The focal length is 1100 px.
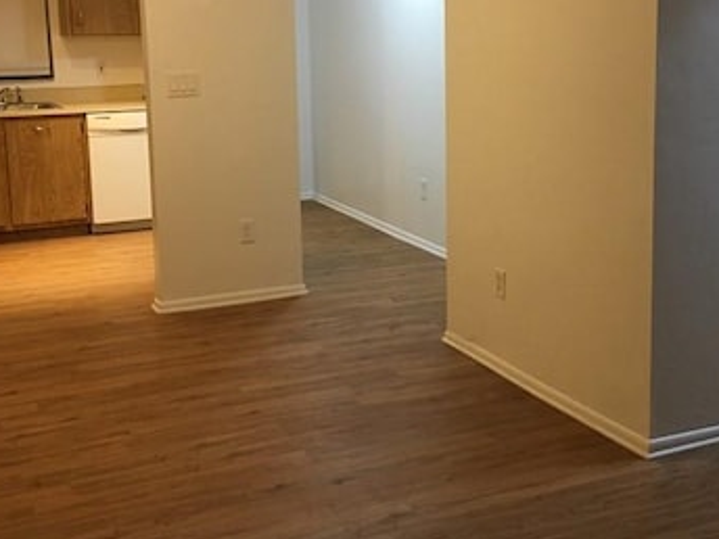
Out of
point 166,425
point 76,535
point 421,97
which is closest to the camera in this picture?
point 76,535

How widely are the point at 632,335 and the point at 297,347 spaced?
1806 millimetres

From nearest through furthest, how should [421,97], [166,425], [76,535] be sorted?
[76,535] → [166,425] → [421,97]

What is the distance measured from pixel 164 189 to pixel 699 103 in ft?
9.68

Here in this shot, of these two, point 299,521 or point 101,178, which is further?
point 101,178

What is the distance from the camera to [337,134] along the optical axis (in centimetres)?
814

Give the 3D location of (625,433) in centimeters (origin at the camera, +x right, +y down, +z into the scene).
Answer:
(94, 58, 388)

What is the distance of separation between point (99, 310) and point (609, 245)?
9.81 ft

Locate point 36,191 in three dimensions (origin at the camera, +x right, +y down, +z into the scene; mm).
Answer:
(-2115, -523, 7400)

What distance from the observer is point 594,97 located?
12.4 feet

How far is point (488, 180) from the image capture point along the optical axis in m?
4.60

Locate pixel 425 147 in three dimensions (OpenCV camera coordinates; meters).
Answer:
(0.41, -0.76, 6.81)

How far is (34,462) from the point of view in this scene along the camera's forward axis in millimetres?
3959

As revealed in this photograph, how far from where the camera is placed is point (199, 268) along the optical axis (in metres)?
5.77

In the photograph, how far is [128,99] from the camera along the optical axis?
8093 millimetres

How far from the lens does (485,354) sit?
4774 millimetres

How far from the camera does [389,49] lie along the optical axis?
7094 millimetres

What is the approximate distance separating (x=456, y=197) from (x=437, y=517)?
5.93ft

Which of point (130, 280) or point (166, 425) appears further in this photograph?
point (130, 280)

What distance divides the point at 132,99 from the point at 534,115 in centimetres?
461

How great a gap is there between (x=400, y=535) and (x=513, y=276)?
1.48 metres

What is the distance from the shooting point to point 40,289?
247 inches

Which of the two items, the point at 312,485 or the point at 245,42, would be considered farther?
the point at 245,42
